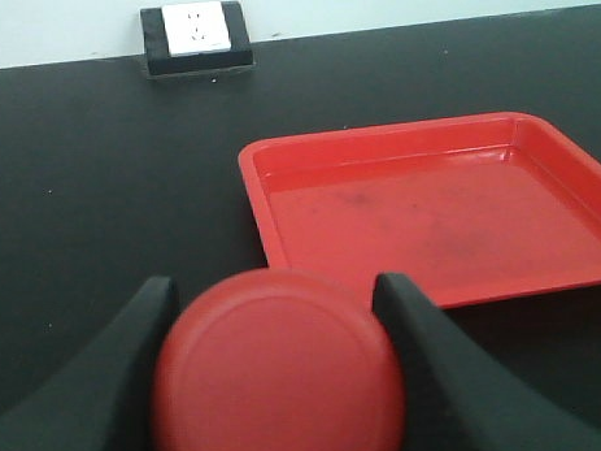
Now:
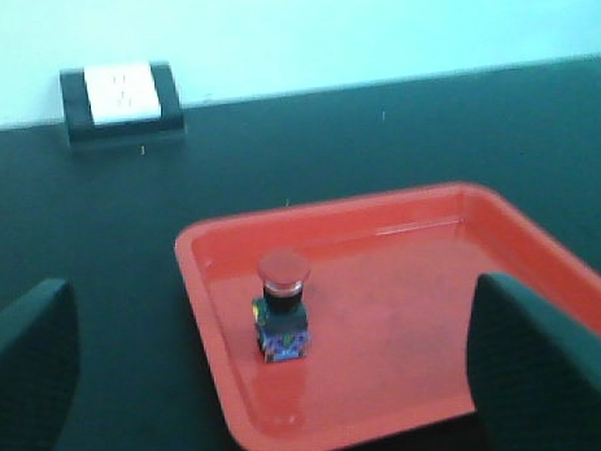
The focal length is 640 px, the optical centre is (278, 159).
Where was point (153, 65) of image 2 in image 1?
[225, 4]
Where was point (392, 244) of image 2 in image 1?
[440, 165]
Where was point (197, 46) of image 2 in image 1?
out of view
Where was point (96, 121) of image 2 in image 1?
[172, 53]
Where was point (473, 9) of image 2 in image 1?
out of view
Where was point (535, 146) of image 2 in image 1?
[597, 81]
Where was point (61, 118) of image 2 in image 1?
[141, 51]
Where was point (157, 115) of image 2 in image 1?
[228, 48]
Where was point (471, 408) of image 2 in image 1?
[494, 294]
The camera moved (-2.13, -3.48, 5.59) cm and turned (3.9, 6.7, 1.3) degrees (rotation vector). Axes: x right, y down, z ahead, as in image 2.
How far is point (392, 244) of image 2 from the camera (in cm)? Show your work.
In image 1: (440, 165)
Lens distortion: small
Corrected for the turn = (440, 165) rotated by (-3.9, -6.7, -1.3) degrees = (363, 205)
Disparity in y = 205 - 244 = -39 px
Pixels from centre = 205 - 159 = 46 px
Depth = (focal length · move down - pixels from centre · move ahead) / disparity = (640 · (-3.48) - 46 · 5.59) / (-39) = (-2227.2 - 257.14) / (-39) = -2484.34 / (-39) = 63.7 cm
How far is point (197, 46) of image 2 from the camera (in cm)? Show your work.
In image 1: out of view, so can't triangulate
Depth by eye ≈ 91.5 cm
